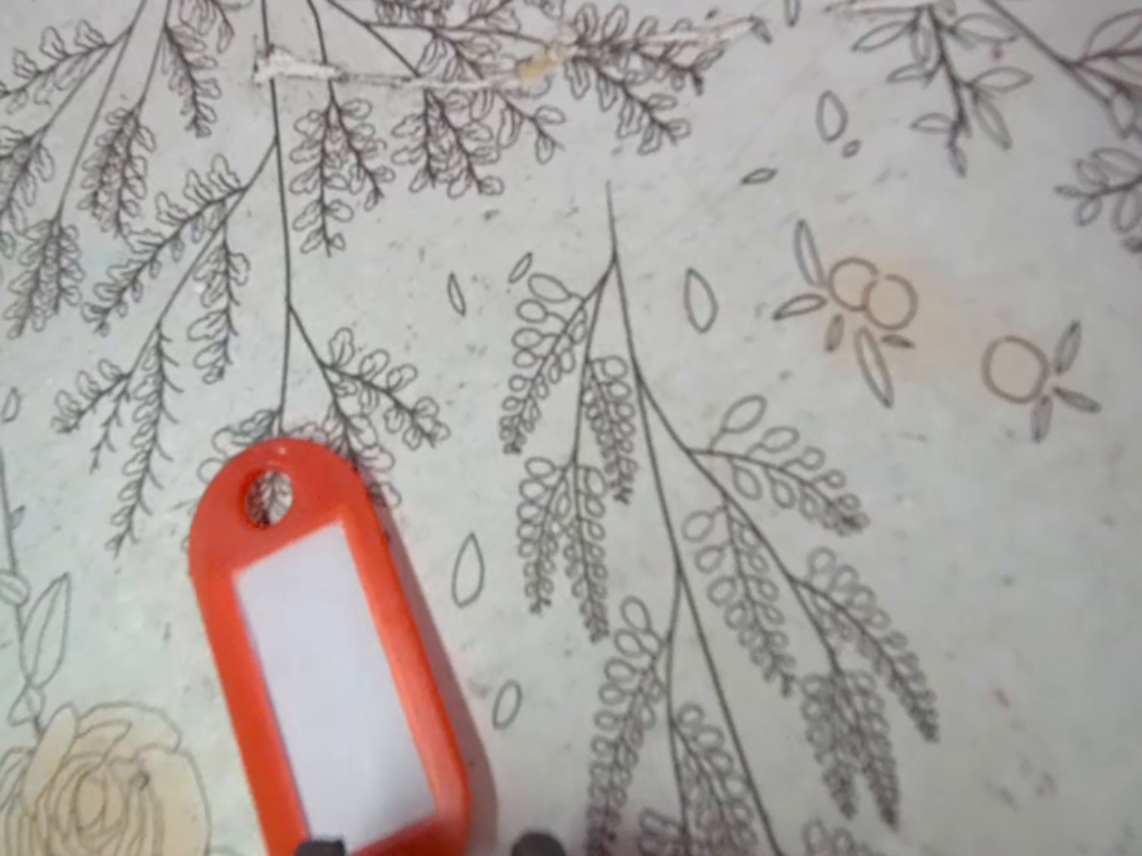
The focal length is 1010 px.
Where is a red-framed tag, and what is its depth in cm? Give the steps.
Position in the image: (339, 712)
Edge pixels: (230, 713), (428, 657)
Size in pixels = √((428 − 230)² + (713 − 657)²) = 206 px
True size ≈ 2.2 cm
Distance from the camera = focal length × true size / size in pixels = 1010 × 2.2 / 206 = 10.8 cm
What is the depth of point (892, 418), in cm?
10.0
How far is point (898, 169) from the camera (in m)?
0.106
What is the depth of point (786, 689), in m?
0.097
